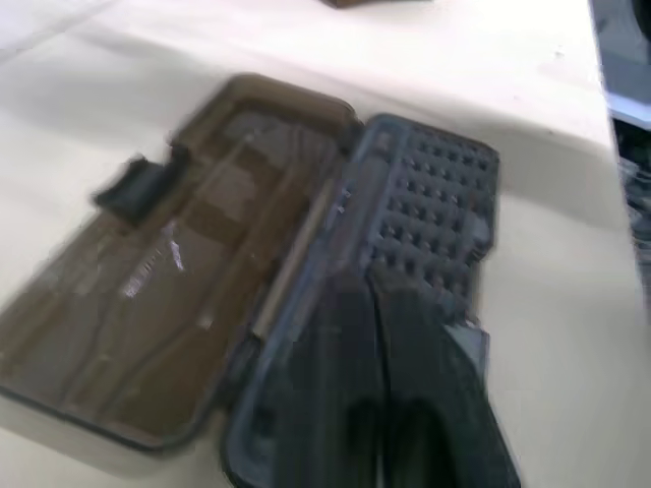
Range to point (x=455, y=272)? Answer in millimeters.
About 162 millimeters
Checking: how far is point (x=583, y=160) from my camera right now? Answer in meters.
About 0.261 meters
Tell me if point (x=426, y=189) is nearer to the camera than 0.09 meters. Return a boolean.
False
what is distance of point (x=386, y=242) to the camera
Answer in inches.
About 6.6 inches
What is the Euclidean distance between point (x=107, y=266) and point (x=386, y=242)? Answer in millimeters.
About 116 millimeters
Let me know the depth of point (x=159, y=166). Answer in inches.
About 7.9 inches
